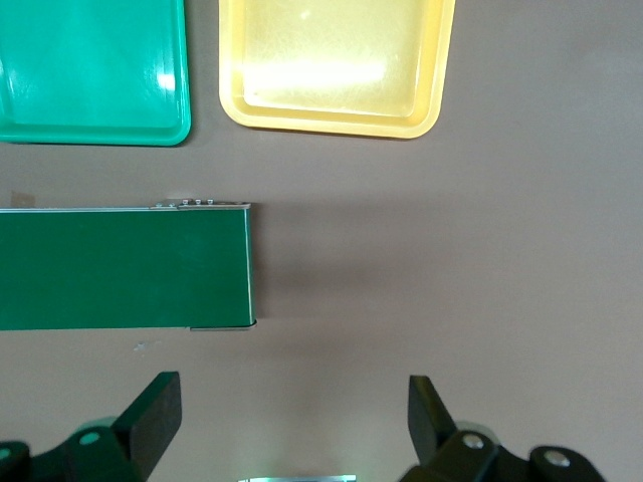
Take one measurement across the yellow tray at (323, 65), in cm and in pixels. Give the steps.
Real size ~ 26.4 cm
Opposite edges: (220, 69), (444, 69)
Apparent size = 444 - 220 = 224 px
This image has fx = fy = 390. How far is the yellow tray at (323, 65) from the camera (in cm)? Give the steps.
Distance from the camera = focal length * real size / apparent size = 390 * 26.4 / 224 = 46.0 cm
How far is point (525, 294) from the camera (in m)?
0.572
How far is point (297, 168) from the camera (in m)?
0.509
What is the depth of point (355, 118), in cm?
48.6
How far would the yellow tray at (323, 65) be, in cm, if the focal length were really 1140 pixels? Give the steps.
Distance from the camera = focal length * real size / apparent size = 1140 * 26.4 / 224 = 134.4 cm
